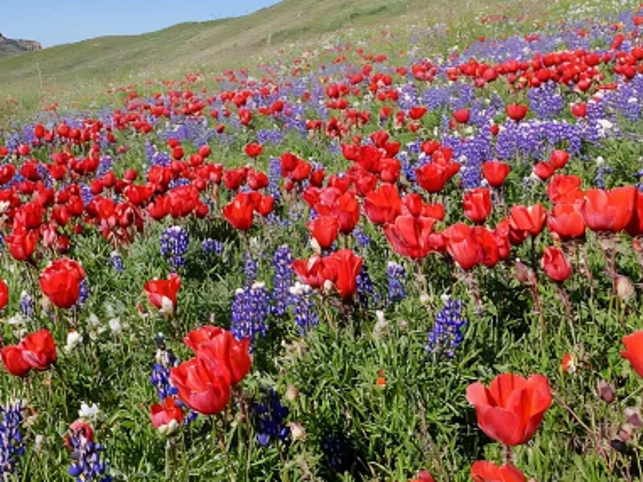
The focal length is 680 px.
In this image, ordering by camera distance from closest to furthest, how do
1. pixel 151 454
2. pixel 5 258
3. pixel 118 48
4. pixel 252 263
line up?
pixel 151 454, pixel 252 263, pixel 5 258, pixel 118 48

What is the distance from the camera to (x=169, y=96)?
12.4m

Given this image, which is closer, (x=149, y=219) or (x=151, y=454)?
(x=151, y=454)

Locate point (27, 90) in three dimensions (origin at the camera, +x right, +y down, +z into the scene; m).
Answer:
(-12.28, -6.30, 27.15)

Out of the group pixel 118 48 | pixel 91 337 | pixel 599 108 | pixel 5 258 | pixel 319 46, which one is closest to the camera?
pixel 91 337

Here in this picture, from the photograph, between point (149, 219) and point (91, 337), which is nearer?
point (91, 337)

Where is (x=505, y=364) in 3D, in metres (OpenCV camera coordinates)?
(0.75, 0.51, 2.98)

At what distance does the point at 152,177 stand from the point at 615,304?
10.2 ft

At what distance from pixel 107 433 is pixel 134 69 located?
137 feet

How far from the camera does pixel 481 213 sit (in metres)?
3.42

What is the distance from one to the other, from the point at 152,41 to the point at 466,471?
7619 centimetres

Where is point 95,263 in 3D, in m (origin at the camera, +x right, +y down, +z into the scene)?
(-1.66, 0.17, 4.89)

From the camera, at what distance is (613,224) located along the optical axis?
277 cm

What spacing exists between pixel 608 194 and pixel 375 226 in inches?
83.5

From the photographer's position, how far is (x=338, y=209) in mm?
3644

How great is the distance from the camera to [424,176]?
398cm

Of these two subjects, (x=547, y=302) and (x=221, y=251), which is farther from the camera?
(x=221, y=251)

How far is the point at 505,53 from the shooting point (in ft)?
41.5

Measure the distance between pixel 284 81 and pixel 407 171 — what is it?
31.4 feet

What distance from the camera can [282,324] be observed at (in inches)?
150

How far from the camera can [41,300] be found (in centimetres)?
392

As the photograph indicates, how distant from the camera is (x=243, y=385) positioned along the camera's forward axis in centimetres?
297

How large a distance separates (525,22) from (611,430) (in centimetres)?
1761
